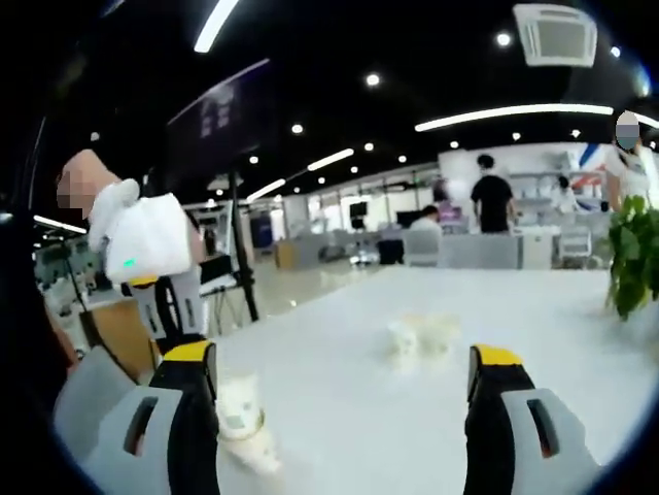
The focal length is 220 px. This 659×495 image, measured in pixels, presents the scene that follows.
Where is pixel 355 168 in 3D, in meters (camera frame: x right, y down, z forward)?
(0.392, -2.223, 5.604)

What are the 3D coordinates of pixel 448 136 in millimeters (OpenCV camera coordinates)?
(2402, -2568, 4002)

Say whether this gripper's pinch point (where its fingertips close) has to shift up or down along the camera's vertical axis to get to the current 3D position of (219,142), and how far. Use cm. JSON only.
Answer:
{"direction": "up", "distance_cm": 42.1}

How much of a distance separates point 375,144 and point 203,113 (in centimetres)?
434.8

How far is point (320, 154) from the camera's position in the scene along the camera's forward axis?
4.612 meters

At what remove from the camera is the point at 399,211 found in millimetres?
5533

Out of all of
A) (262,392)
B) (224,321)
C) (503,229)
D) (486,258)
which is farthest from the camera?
(224,321)

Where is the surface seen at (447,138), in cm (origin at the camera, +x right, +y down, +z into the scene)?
(239.2, -253.6, 405.2)

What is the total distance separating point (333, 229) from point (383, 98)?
3706 mm

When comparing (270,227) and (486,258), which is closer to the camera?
(486,258)

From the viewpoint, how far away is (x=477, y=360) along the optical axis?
8.0 centimetres

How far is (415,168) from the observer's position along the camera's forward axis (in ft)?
17.807

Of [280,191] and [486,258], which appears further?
[280,191]

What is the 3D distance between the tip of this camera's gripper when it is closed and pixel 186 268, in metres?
0.140

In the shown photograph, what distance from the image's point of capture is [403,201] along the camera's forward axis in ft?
18.595

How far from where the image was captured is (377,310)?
2.193ft

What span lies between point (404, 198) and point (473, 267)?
197.59 inches

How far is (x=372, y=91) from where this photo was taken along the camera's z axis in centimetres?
245.1

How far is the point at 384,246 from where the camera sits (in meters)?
4.971

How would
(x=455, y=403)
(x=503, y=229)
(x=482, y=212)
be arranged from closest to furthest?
(x=455, y=403) < (x=503, y=229) < (x=482, y=212)

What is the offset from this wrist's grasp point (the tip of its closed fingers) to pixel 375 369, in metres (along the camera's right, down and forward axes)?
(0.055, 0.175, 0.253)

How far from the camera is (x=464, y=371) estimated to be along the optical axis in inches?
12.22

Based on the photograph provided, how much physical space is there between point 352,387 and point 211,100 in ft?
3.229

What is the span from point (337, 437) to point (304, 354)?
0.257m

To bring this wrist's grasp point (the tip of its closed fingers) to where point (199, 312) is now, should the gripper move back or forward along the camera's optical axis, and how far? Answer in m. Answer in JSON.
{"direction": "forward", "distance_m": 0.037}

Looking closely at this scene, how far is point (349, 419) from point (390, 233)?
513.2cm

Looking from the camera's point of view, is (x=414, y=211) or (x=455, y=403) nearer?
(x=455, y=403)
